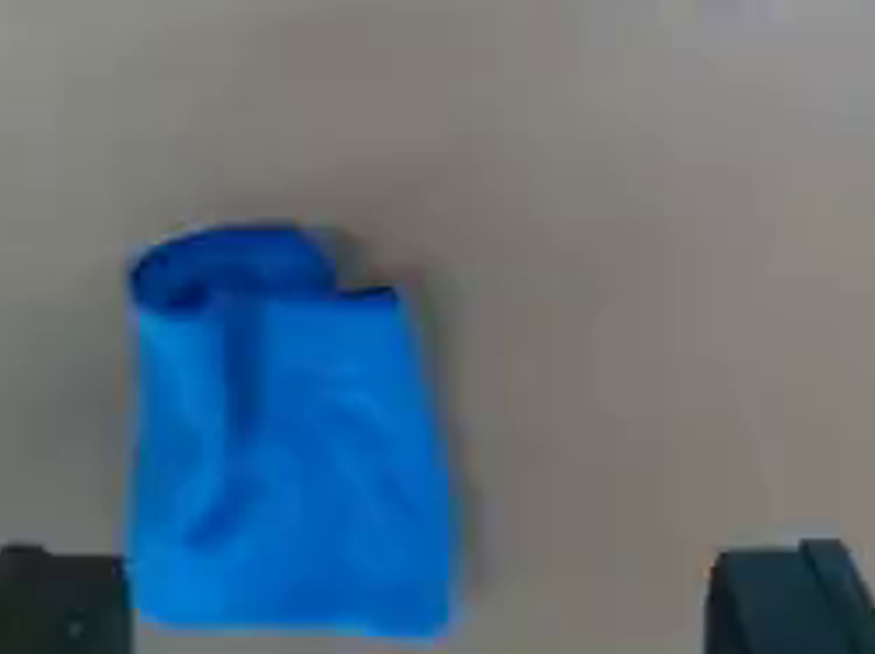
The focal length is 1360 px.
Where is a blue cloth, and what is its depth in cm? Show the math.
Pixel: (288, 480)
Opposite edges: (292, 229), (292, 627)
Apparent size = 627 - 229 = 398 px
True size ≈ 15.6 cm
Distance from the camera = focal length * true size / apparent size = 1360 * 15.6 / 398 = 53.3 cm
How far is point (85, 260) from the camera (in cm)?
53.5
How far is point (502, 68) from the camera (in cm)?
51.7
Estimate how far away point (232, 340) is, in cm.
50.9
